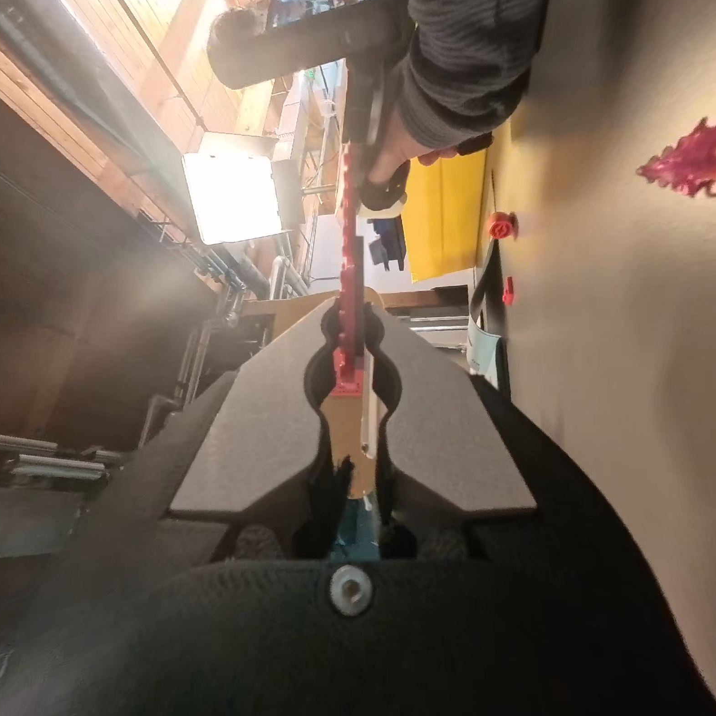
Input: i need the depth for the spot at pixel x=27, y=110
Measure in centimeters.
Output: I'd say 245.6 centimeters.
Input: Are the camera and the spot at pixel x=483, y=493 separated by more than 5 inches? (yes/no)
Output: no
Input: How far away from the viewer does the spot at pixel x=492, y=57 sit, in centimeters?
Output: Estimated at 16.0 centimeters.
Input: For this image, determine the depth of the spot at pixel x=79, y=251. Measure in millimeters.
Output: I'd say 2440 millimeters.
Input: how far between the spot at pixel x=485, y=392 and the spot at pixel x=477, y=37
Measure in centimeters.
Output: Best guess: 16.2 centimeters.
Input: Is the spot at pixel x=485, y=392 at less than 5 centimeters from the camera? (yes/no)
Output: no
